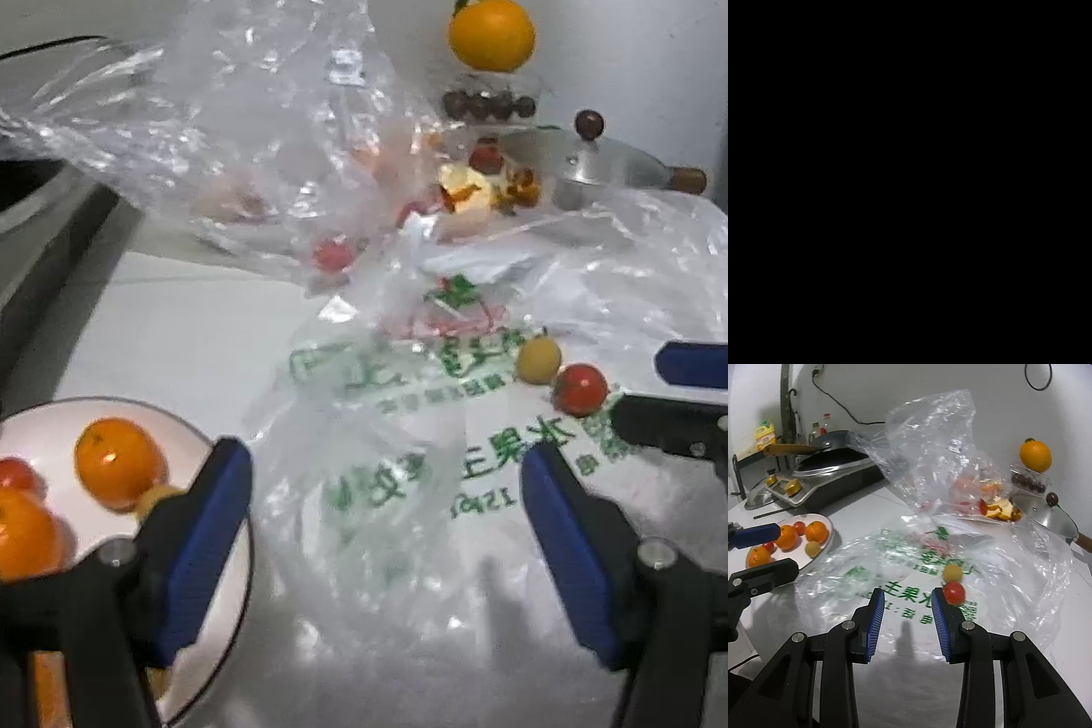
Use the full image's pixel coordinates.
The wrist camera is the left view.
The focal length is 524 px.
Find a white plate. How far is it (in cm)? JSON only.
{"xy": [65, 410], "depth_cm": 22.2}
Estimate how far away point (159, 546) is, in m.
0.08
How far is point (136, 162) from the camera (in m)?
0.36
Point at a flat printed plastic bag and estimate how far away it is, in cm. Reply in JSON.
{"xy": [437, 476], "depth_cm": 23.5}
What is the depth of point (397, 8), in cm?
56.9
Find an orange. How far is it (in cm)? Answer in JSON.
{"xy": [492, 32], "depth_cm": 49.2}
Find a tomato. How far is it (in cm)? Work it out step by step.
Position in the image: (579, 389)
Edge pixels: (572, 416), (589, 364)
Apparent size = √((589 − 572)² + (416 − 364)²) = 55 px
Actual size ≈ 2.9 cm
Depth = focal length × actual size / apparent size = 524 × 2.9 / 55 = 27.6 cm
